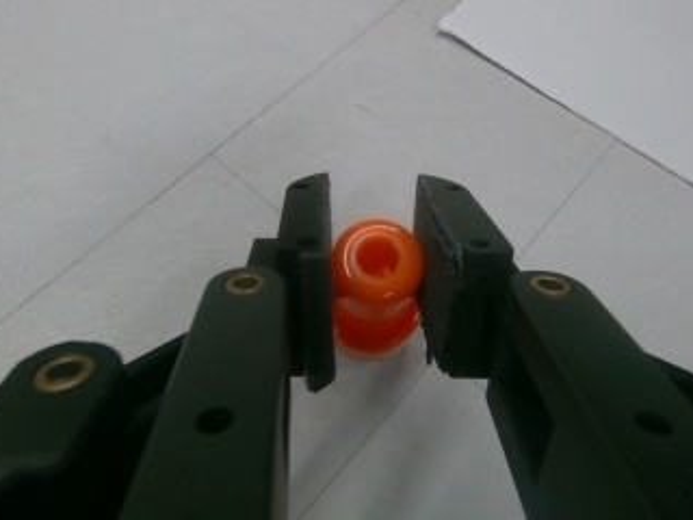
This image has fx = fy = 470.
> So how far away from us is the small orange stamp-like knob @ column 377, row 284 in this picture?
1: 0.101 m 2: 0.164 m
1: 0.101 m
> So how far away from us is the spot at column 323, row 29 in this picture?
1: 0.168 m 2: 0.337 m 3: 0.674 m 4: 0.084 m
1: 0.168 m
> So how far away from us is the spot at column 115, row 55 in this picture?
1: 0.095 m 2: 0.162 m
2: 0.162 m
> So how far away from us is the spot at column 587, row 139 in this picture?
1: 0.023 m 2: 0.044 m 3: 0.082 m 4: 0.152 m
4: 0.152 m
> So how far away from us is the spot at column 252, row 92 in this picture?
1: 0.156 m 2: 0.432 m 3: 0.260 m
1: 0.156 m
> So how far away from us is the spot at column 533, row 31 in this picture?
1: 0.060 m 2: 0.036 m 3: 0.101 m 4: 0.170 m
4: 0.170 m
